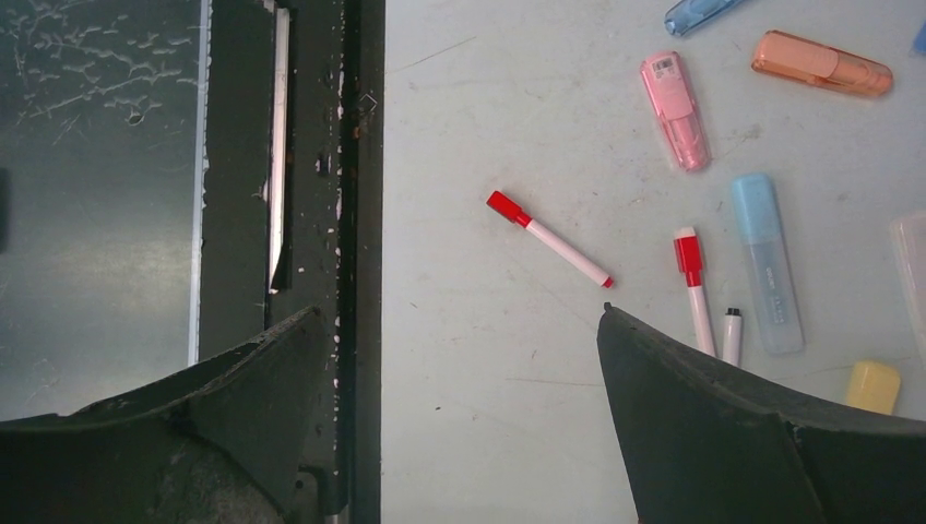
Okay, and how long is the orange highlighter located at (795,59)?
85 mm
